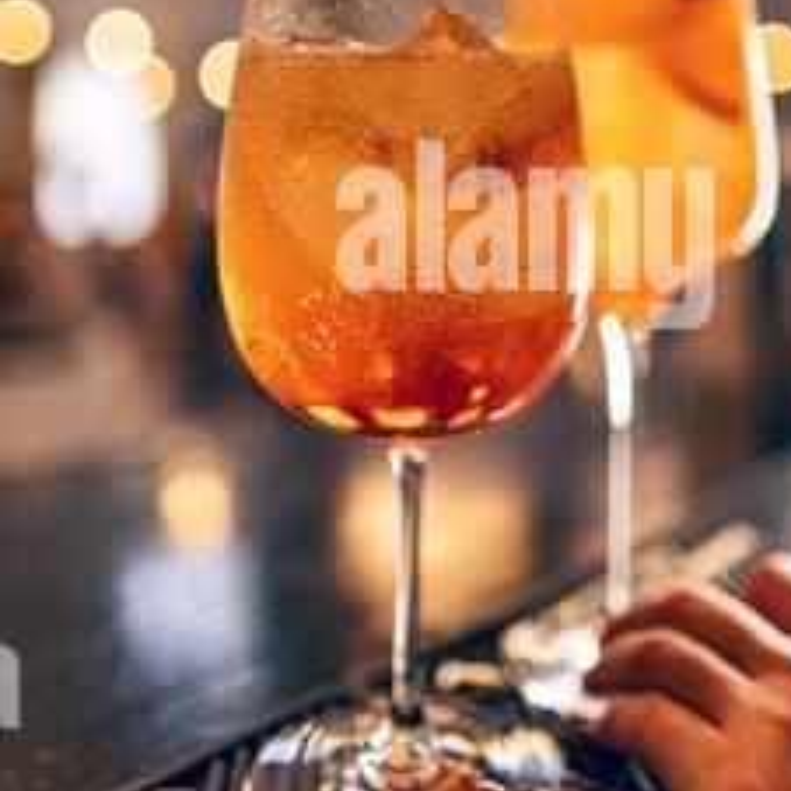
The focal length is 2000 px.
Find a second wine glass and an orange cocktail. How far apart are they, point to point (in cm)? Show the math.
Second wine glass: pixel (652, 155), depth ≈ 55.9 cm
Orange cocktail: pixel (309, 222), depth ≈ 41.8 cm
Difference across the image ≈ 8.4 cm
Depth difference = 55.9 - 41.8 = 14.1 cm
Distance = √(difference across the image² + depth difference²) = √(8.4² + 14.1²) = 16.4 cm
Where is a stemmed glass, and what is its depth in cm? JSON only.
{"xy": [404, 295], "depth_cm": 41.7}
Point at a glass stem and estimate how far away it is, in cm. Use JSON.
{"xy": [621, 449], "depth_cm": 57.1}
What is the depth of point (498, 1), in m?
0.44
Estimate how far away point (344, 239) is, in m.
0.42
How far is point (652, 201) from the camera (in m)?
0.56
